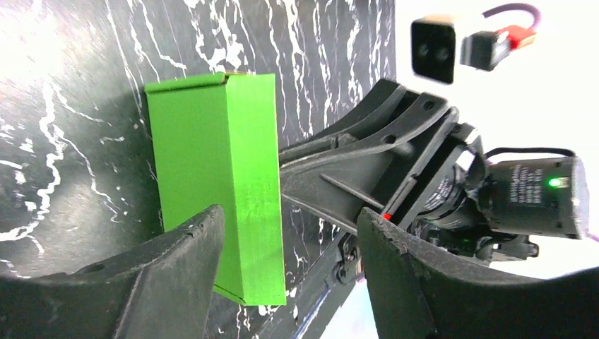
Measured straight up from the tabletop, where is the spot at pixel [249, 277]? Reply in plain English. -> Its height is 0.084m.
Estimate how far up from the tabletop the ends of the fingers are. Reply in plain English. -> The drop is 0.109m.
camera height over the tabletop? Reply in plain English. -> The camera is at 0.190m.
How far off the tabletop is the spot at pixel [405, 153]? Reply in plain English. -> It's 0.145m up.
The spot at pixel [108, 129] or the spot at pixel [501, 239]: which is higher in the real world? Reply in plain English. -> The spot at pixel [501, 239] is higher.
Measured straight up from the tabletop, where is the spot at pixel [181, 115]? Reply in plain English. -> It's 0.042m up.
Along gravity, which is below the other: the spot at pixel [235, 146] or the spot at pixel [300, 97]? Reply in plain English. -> It's the spot at pixel [300, 97].
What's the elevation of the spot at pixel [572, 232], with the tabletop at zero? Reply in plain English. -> It's 0.238m up.
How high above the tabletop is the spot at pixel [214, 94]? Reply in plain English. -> It's 0.072m up.
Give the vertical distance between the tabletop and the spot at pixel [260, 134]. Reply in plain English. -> Its height is 0.093m.
